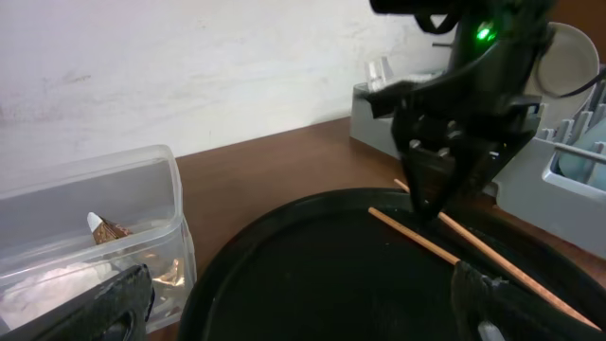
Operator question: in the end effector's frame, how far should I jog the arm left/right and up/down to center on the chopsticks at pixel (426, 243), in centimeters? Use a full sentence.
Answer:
The sideways and vertical offset from the gripper's axis to the chopsticks at pixel (426, 243) is 13.9 cm to the right and 15.4 cm down.
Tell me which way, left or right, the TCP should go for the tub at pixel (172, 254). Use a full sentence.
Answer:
Relative to my fingers, the tub at pixel (172, 254) is on my left.
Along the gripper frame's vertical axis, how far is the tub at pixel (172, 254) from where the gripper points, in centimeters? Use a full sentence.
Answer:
The up/down offset of the tub at pixel (172, 254) from the tool axis, in gripper coordinates, is 11.2 cm down.
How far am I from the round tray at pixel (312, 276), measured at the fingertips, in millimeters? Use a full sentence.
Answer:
Right now, the round tray at pixel (312, 276) is 238 mm from the gripper tips.
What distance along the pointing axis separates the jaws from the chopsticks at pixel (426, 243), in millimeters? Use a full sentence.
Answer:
Ignoring sideways offset, the chopsticks at pixel (426, 243) is ahead of the fingertips along the gripper's pointing direction by 205 mm.
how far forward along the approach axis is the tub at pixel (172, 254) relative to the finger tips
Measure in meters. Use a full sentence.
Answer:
The along-axis distance from the fingertips to the tub at pixel (172, 254) works out to 0.139 m.
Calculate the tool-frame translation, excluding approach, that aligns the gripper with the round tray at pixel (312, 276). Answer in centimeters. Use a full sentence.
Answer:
To center the round tray at pixel (312, 276) on the tool axis, the gripper moves 1.0 cm to the right and 16.7 cm down.
